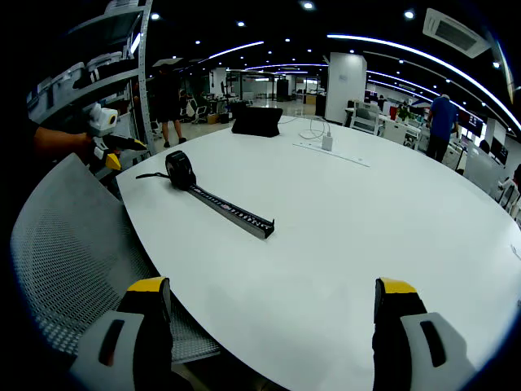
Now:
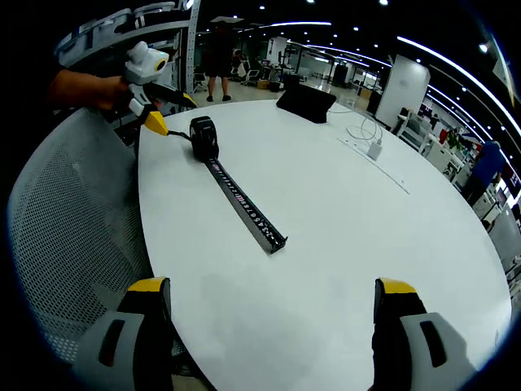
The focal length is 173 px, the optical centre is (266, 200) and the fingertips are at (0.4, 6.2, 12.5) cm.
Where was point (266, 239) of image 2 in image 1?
[258, 229]
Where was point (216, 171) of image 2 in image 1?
[198, 194]
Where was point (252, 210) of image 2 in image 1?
[239, 212]
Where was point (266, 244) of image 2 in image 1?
[258, 232]
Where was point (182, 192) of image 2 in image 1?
[175, 217]
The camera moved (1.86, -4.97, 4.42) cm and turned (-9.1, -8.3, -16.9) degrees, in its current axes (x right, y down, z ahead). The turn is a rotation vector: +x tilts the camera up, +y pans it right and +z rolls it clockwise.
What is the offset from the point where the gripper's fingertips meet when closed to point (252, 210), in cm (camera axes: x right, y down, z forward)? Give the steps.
Match in image 1: (239, 212)
Lens distortion: small
With the camera's turn undone = (239, 212) rotated by (9.1, 8.3, 16.9) degrees = (266, 180)
Shift in y = 180 - 210 = -30 px
Pixels from centre = 180 - 200 = -20 px
Depth = (focal length * move down - pixels from centre * move ahead) / shift = (173 * (-4.97) - (-20) * 4.42) / (-30) = (-859.81 - (-88.4)) / (-30) = -771.41 / (-30) = 25.7 cm
Right of the camera = (x - centre x) * depth / focal length = (252 - 266) * 25.7 / 173 = -2.1 cm
Down from the camera = (y - centre y) * depth / focal length = (210 - 200) * 25.7 / 173 = 1.5 cm
From the fingertips = (right, down, depth) - fingertips = (-2.1, 1.5, 25.7) - (0.4, 6.2, 12.5) = (-2.5, -4.7, 13.2) cm
Would closing now pinch that exact spot? no
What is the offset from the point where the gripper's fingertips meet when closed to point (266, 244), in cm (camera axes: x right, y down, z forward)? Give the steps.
Match in image 1: (258, 232)
Lens distortion: small
With the camera's turn undone = (258, 232) rotated by (9.1, 8.3, 16.9) degrees = (278, 205)
Shift in y = 205 - 244 = -39 px
Pixels from centre = 205 - 200 = 5 px
Depth = (focal length * move down - pixels from centre * move ahead) / shift = (173 * (-4.97) - 5 * 4.42) / (-39) = (-859.81 - 22.1) / (-39) = -881.91 / (-39) = 22.6 cm
Right of the camera ≈ -0.1 cm
Down from the camera ≈ 5.9 cm
From the fingertips = (right, down, depth) - fingertips = (-0.1, 5.9, 22.6) - (0.4, 6.2, 12.5) = (-0.5, -0.3, 10.1) cm
Would closing now pinch that exact spot? no
